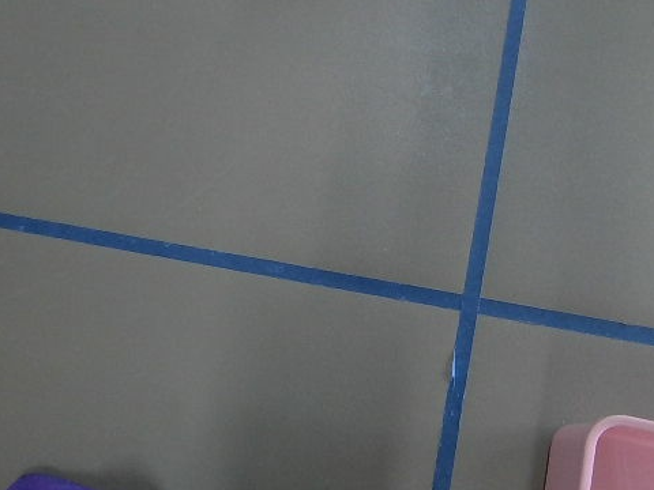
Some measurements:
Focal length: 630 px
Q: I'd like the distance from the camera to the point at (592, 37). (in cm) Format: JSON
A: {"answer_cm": 39.6}
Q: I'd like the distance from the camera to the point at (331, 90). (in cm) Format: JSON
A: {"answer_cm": 41.2}
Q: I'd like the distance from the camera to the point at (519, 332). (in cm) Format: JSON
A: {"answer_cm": 36.5}
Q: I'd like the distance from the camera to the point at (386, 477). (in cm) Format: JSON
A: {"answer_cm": 35.9}
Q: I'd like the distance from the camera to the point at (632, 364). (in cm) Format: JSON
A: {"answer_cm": 35.4}
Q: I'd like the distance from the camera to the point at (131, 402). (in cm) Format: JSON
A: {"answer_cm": 38.7}
